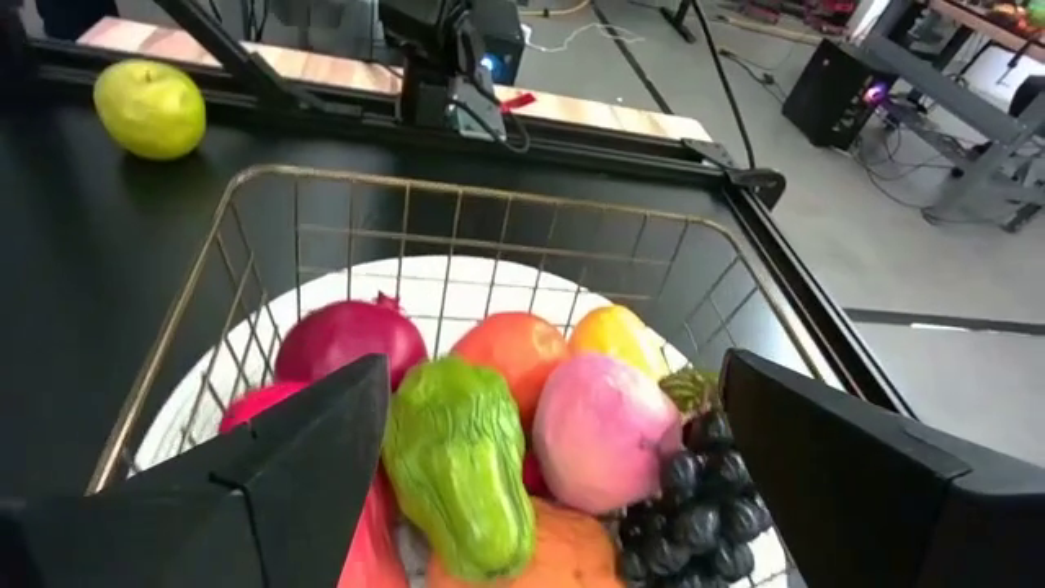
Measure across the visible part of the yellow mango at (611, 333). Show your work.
Physical size ~ 5.7 cm
Endpoints: (578, 322), (663, 351)
Size in the image = sqrt((663 - 578)**2 + (351 - 322)**2) = 90 px
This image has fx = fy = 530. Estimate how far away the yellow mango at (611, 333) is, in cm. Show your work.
Distance from the camera = focal length * physical size / size in the image = 530 * 5.7 / 90 = 33.6 cm
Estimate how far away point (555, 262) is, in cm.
46.7
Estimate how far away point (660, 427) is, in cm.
23.4
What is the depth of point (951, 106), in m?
2.72
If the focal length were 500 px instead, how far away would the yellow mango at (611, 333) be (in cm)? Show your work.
Distance from the camera = focal length * physical size / size in the image = 500 * 5.7 / 90 = 31.7 cm
